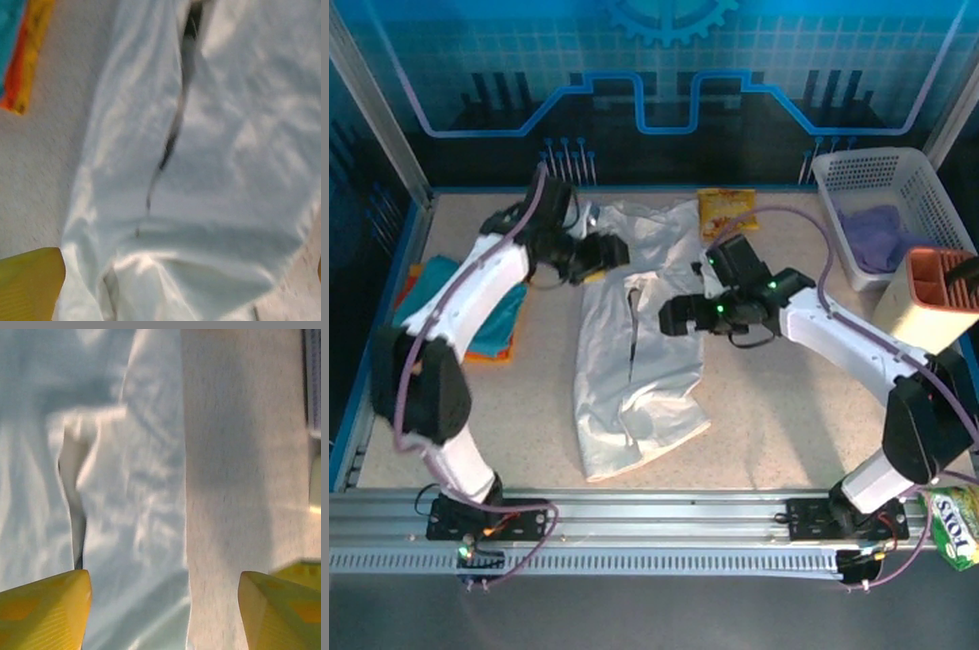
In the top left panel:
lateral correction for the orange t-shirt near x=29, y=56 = Left.
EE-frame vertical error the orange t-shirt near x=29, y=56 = Up 4.7 cm.
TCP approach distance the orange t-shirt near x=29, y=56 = 30.1 cm.
